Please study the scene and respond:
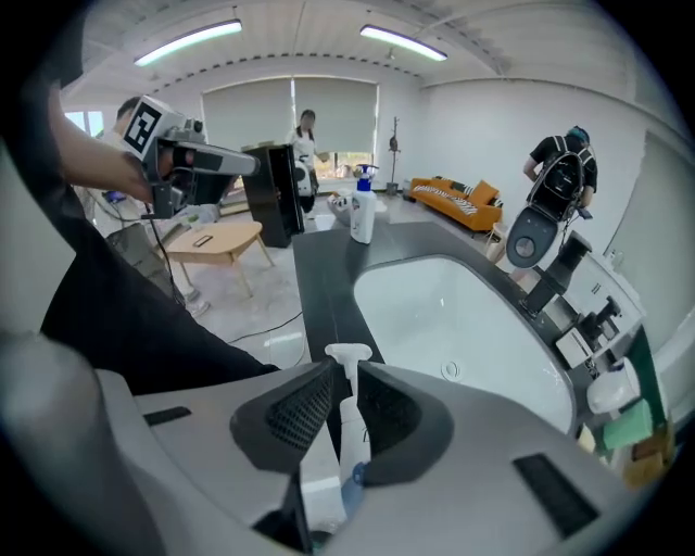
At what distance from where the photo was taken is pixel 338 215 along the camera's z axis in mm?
2126

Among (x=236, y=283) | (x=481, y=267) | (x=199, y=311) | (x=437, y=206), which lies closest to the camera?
(x=481, y=267)

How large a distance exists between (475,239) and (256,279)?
2985 mm

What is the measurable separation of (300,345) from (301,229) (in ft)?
4.924

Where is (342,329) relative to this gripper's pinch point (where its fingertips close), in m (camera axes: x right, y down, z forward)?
(0.001, 0.012, 0.110)

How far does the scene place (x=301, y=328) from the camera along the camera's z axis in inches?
41.54

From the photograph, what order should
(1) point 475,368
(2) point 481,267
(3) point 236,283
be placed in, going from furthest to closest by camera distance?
1. (3) point 236,283
2. (2) point 481,267
3. (1) point 475,368

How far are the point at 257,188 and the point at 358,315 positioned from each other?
1714 millimetres

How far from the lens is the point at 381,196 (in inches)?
136.76

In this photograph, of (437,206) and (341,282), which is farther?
(437,206)

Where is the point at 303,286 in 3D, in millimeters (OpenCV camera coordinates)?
(-75, 7, 277)

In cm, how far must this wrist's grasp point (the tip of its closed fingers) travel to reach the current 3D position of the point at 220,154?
24.2

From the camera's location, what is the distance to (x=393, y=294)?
33.8 centimetres

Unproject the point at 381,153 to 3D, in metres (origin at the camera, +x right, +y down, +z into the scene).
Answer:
(0.791, -2.922, 3.126)

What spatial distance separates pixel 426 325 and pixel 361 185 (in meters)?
0.348

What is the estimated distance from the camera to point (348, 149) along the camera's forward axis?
2.995 m

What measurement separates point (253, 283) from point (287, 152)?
134.7cm

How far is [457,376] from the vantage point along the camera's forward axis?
284mm

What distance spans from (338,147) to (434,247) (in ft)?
12.446

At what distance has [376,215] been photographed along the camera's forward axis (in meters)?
2.016

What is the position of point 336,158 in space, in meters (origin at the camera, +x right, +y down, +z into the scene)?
(-0.235, -2.700, 3.062)

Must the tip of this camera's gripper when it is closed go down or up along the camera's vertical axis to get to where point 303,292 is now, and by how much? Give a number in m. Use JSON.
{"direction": "up", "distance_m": 0.035}

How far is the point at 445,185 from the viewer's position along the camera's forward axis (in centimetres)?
269.7

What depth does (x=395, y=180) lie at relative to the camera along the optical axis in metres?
3.502

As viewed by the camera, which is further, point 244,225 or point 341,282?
point 244,225

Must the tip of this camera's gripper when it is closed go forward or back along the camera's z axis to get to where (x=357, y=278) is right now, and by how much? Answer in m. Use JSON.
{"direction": "forward", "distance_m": 0.189}

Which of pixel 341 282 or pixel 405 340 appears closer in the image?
pixel 341 282
